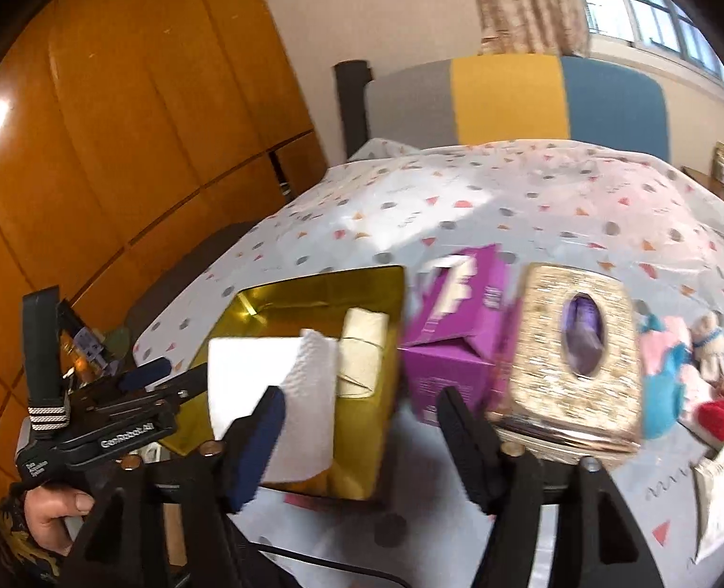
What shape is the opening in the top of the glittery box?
A rounded oval.
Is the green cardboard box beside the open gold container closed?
The cardboard box beside the gold container is purple, not green, and its top looks torn open.
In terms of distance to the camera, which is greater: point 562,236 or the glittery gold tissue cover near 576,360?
point 562,236
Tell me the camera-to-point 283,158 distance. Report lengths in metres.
1.310 metres
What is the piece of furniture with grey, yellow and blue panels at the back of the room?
It is the headboard of a bed.
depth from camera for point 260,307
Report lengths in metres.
0.469 metres
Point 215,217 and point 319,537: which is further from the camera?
point 215,217
